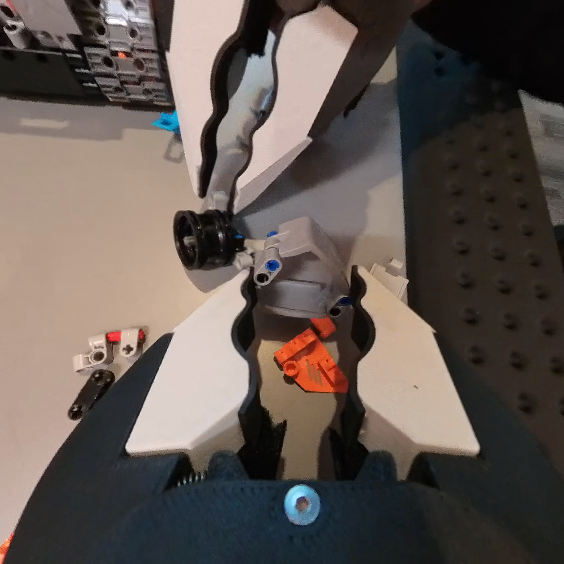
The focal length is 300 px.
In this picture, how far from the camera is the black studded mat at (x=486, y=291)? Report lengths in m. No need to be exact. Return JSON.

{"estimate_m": 0.16}

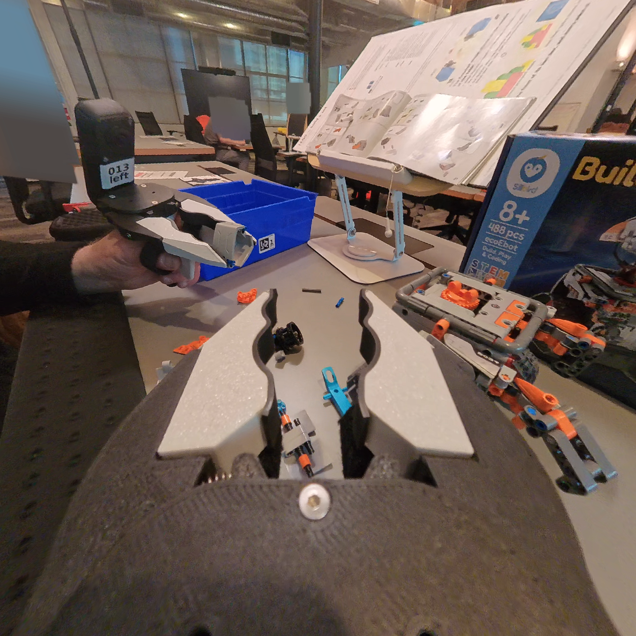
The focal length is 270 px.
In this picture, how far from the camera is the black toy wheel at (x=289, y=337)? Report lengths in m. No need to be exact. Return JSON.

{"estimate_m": 0.31}

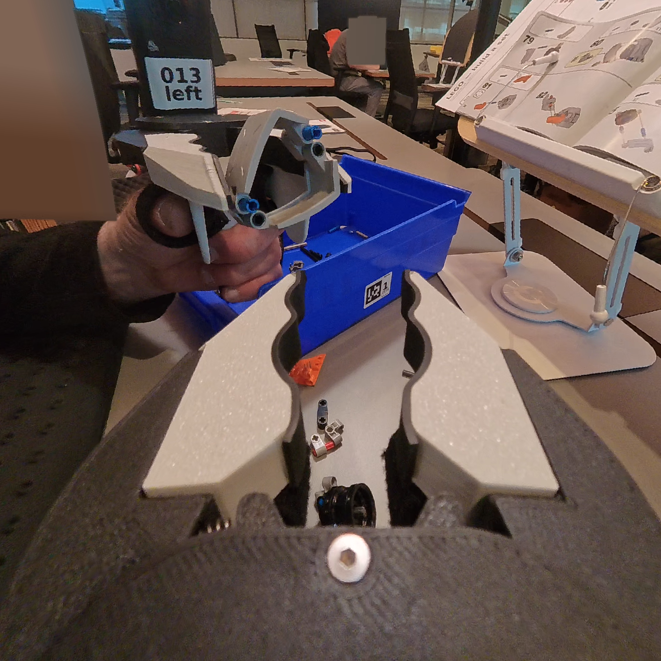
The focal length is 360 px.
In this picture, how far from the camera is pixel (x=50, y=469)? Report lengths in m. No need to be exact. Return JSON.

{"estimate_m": 0.25}

